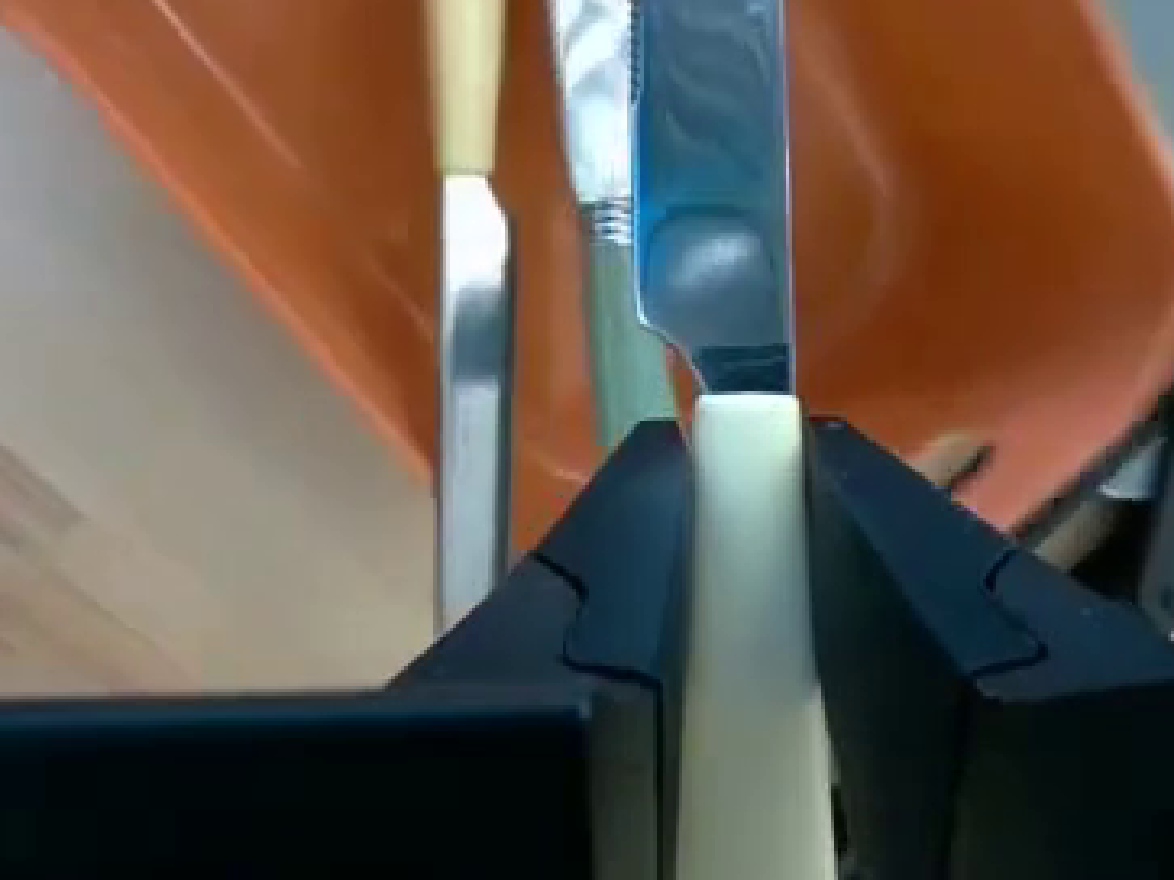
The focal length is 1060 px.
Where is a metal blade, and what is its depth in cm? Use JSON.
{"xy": [706, 33], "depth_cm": 10.7}
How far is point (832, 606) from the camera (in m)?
0.089
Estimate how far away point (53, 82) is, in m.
0.203
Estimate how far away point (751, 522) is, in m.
0.095
